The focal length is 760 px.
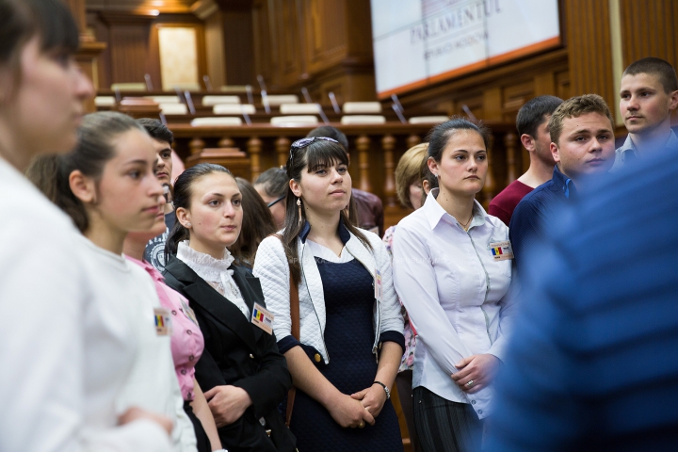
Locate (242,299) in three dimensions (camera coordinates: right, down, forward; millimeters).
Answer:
(-307, 235, 2416)

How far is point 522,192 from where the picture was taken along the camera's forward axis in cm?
329

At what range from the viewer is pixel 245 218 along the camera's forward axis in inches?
127

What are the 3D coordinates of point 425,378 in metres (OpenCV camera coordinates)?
(0.31, 0.54, 2.71)

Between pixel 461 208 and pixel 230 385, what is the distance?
1.15 meters

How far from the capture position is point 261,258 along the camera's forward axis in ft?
9.01

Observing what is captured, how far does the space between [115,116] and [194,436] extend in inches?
28.3

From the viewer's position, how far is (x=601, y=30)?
6629mm

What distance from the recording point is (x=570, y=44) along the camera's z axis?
7129 mm

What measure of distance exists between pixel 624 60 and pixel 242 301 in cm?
501

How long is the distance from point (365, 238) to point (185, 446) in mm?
1390

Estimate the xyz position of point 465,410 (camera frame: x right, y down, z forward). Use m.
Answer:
(0.44, 0.64, 2.65)

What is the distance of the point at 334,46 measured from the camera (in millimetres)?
10969

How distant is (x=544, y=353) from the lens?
0.53 m

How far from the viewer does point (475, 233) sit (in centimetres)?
287

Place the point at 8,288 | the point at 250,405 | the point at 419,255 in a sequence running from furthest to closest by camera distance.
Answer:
the point at 419,255
the point at 250,405
the point at 8,288

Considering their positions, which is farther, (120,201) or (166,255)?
(166,255)

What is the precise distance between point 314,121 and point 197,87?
19.1 ft

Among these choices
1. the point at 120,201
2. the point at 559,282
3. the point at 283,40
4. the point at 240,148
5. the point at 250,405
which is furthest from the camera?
the point at 283,40

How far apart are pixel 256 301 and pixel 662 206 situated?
1998mm

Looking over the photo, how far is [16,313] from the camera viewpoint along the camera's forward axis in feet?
2.42

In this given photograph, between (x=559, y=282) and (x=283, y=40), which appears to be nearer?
(x=559, y=282)

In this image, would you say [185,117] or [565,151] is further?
[185,117]
